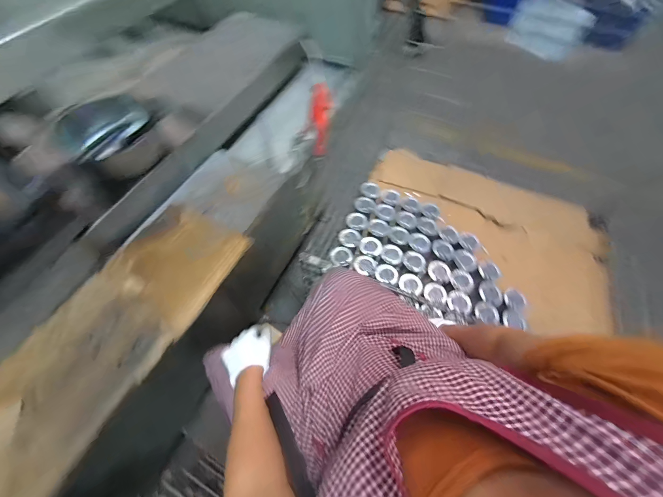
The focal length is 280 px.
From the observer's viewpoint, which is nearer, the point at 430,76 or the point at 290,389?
the point at 290,389

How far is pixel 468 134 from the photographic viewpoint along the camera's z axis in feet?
5.61

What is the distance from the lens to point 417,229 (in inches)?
48.32

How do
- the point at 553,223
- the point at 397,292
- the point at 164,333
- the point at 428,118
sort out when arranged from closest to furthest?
the point at 164,333 < the point at 397,292 < the point at 553,223 < the point at 428,118

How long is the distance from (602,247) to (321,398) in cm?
148.0

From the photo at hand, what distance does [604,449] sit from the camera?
0.564ft

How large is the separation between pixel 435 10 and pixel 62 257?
94.50 inches

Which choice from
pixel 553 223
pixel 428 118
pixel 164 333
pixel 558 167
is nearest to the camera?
pixel 164 333

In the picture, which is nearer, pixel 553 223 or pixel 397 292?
pixel 397 292

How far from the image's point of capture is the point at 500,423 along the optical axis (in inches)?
8.54

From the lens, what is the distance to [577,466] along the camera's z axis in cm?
17.3

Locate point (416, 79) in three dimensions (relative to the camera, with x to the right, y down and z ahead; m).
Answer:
(0.476, -0.942, 1.563)

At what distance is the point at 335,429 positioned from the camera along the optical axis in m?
0.45

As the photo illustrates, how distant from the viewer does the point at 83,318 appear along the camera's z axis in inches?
18.84

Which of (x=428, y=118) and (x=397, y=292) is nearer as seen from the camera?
(x=397, y=292)

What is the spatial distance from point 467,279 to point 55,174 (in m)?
1.20

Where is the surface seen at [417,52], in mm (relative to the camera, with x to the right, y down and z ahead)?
(448, -1021, 1465)

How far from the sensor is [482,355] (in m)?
0.46

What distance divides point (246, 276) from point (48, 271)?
0.61 meters

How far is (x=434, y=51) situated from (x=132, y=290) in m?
1.67

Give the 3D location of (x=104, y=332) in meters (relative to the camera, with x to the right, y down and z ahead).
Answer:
(-0.377, 0.140, 0.466)

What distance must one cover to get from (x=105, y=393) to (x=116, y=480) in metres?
0.39

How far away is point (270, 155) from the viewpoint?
0.76 meters
